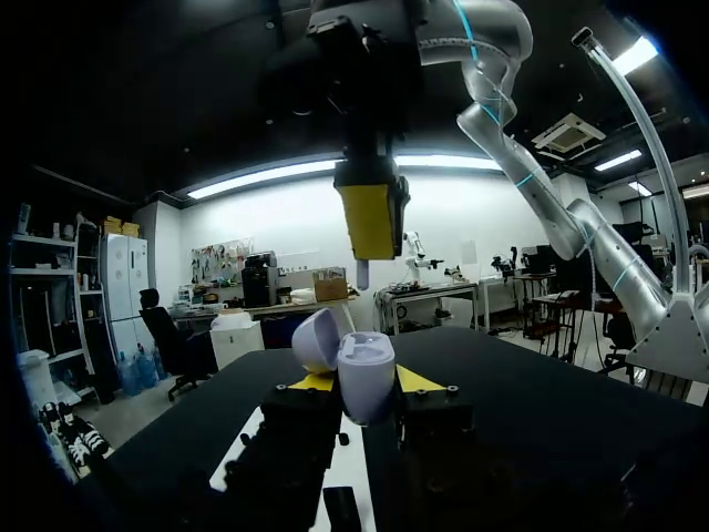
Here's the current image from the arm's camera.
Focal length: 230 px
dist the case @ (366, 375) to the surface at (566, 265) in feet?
~3.7ft
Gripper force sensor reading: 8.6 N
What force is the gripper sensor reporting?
8.6 N
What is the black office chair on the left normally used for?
Sitting on
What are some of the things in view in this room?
Robot arms, shelves, desks, a chair, a cardboard box, ceiling lights
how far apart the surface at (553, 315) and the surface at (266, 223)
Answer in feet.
My estimate is 13.9ft.
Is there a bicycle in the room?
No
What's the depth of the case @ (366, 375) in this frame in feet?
It's roughly 0.3ft from the lens.
